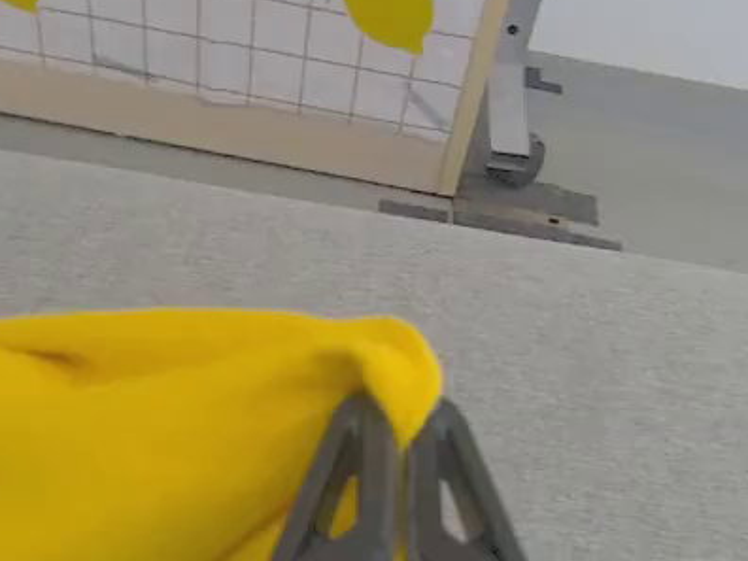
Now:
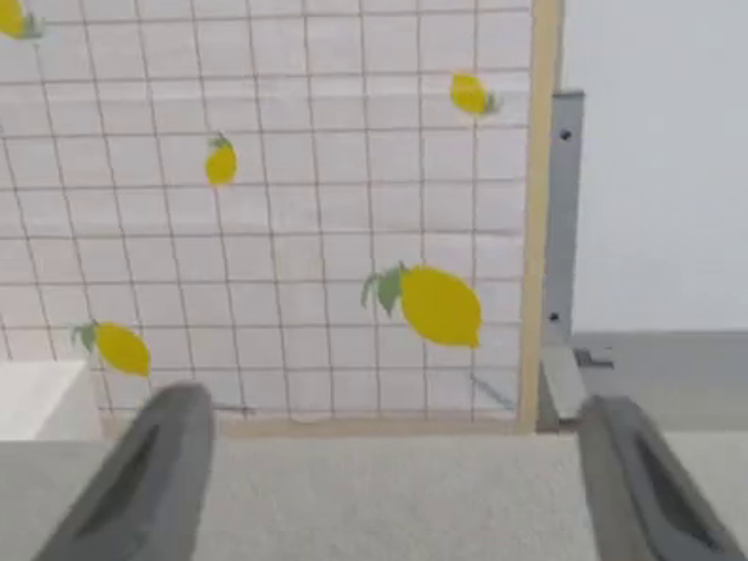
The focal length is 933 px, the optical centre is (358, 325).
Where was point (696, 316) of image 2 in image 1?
[658, 56]
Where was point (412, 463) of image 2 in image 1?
[312, 255]
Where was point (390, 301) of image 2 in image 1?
out of view
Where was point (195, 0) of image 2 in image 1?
out of view
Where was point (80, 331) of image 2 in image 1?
out of view
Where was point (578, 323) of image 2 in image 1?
[536, 41]
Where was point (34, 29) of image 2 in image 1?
out of view
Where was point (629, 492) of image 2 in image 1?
on the gripper
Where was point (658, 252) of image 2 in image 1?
out of view
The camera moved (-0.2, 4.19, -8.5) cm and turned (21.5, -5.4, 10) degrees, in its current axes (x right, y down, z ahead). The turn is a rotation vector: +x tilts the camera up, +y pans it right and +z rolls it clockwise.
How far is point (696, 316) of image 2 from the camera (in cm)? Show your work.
In image 1: (658, 56)
Lens distortion: small
With the camera's turn undone = (658, 56) rotated by (-21.5, 5.4, -10) degrees = (721, 354)
Disparity in y = 354 - 316 = 38 px
Pixels from centre = 354 - 325 = 29 px
Depth = (focal length * move down - pixels from centre * move ahead) / disparity = (933 * 4.19 - 29 * (-8.5)) / 38 = (3909.27 - (-246.5)) / 38 = 4155.77 / 38 = 109.4 cm
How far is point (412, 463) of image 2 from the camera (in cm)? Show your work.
In image 1: (312, 255)
Lens distortion: small
With the camera's turn undone = (312, 255) rotated by (-21.5, 5.4, -10) degrees = (420, 614)
Disparity in y = 614 - 463 = 151 px
Pixels from centre = 614 - 325 = 289 px
Depth = (focal length * move down - pixels from centre * move ahead) / disparity = (933 * 4.19 - 289 * (-8.5)) / 151 = (3909.27 - (-2456.5)) / 151 = 6365.77 / 151 = 42.2 cm
